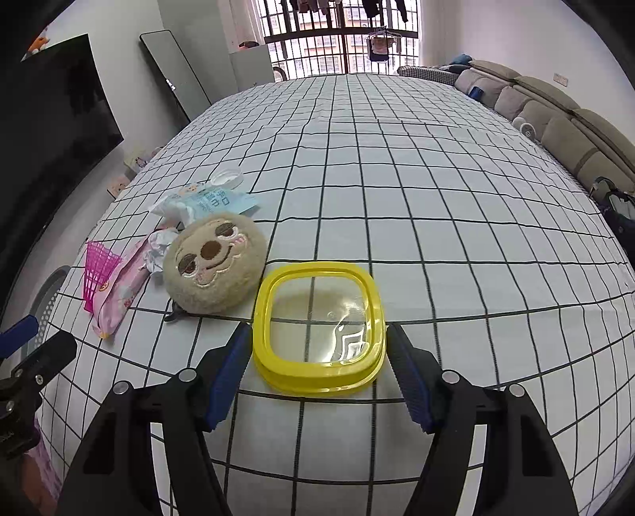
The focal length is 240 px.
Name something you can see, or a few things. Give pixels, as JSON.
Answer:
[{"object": "yellow-rimmed clear lid", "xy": [318, 329]}]

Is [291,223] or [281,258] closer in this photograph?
[281,258]

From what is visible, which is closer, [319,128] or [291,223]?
[291,223]

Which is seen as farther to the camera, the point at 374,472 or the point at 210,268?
the point at 210,268

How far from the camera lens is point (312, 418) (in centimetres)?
11.2

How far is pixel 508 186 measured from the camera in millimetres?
211

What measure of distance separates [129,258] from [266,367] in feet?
0.571

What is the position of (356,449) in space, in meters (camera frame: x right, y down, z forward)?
(0.019, 0.091, 0.099)

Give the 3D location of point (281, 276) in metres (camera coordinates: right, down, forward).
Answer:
(-0.019, 0.003, 0.127)

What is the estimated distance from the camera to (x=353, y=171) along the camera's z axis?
24.2 cm

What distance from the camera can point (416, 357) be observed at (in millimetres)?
85

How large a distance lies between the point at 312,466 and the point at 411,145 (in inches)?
13.50

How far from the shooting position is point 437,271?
15.7 cm

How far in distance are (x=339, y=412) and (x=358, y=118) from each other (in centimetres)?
41.6

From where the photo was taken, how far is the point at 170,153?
0.391m

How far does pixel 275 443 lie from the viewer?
4.11 inches

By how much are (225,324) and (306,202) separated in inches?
5.06

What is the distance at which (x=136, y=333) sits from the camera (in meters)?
0.153
